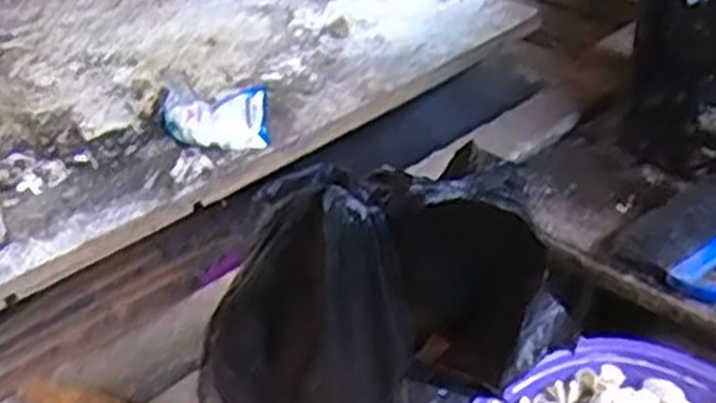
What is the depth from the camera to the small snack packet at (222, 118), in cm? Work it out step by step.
Opposite edges: (162, 123), (267, 117)
True size parallel to the image plane ≈ 11.9 cm
Apparent size = √((267 − 162)² + (123 − 117)²) = 105 px
Focal length ≈ 930 px
Distance from the camera = focal length × true size / apparent size = 930 × 11.9 / 105 = 105.4 cm
